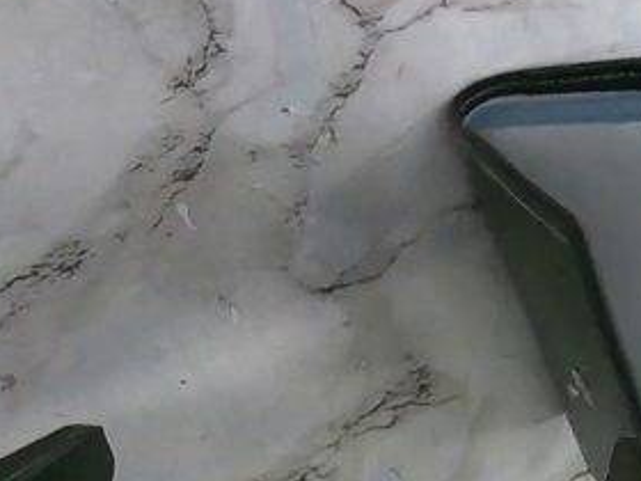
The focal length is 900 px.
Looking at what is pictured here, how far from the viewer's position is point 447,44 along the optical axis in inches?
8.45

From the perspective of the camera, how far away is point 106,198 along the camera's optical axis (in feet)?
0.61

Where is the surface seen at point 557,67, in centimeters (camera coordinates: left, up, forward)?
(-5.7, 4.1, 21.6)

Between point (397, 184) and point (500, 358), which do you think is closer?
point (397, 184)

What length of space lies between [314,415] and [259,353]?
23 mm

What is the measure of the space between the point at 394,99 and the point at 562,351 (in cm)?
7.8

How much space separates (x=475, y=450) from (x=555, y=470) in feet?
0.11

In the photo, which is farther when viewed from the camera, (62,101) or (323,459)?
(323,459)

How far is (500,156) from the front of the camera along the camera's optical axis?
205 millimetres

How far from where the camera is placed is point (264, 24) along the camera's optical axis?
19.4 centimetres

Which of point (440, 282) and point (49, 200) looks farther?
point (440, 282)

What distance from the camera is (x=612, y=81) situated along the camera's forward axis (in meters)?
0.19

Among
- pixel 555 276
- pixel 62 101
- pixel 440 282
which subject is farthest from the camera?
pixel 440 282

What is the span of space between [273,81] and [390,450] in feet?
0.33

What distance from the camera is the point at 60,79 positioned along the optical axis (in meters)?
0.18

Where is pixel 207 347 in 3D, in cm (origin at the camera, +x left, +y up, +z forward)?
(2.5, -2.4, 20.3)

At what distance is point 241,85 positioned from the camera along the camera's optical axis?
19.5cm

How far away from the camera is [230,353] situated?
0.21 meters

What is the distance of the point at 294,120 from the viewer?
201 mm

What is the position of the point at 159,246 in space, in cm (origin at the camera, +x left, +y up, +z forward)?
(3.4, -0.2, 19.4)

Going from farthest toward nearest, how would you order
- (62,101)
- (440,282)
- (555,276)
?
(440,282), (555,276), (62,101)

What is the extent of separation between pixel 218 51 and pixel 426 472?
123 millimetres

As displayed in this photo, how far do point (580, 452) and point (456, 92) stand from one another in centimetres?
11.9
